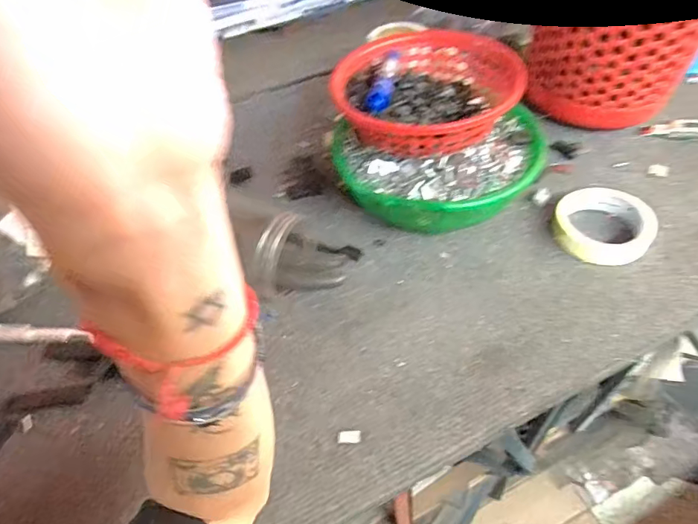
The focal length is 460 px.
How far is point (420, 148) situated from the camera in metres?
0.450

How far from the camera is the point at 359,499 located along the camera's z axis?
35.7 centimetres

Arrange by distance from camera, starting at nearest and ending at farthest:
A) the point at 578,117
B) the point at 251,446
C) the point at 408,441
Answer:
the point at 251,446, the point at 408,441, the point at 578,117

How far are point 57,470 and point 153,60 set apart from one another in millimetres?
407

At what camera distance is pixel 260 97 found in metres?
0.736

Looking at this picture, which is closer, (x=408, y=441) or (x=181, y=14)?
(x=181, y=14)

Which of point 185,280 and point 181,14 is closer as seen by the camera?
point 181,14

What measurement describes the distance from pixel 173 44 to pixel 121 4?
0.011 meters

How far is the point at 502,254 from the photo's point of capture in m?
0.499

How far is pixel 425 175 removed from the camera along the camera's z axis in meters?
0.477

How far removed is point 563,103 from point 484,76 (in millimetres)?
156

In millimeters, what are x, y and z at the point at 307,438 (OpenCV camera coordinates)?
(-35, 148, 387)

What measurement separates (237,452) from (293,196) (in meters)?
0.411

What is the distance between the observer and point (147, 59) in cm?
9.4

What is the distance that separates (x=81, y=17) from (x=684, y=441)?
160.6 cm

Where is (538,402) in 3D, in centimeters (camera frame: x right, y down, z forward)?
(16.3, 12.0, 39.7)

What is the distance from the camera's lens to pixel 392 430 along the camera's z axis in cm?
38.4

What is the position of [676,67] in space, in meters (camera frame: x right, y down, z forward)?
(0.387, -0.230, 0.545)

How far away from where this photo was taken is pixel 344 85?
0.503m

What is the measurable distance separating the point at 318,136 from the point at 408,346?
354mm

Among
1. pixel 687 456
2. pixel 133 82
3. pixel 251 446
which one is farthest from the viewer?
pixel 687 456

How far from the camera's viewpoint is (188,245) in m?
0.117

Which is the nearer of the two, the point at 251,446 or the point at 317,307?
the point at 251,446
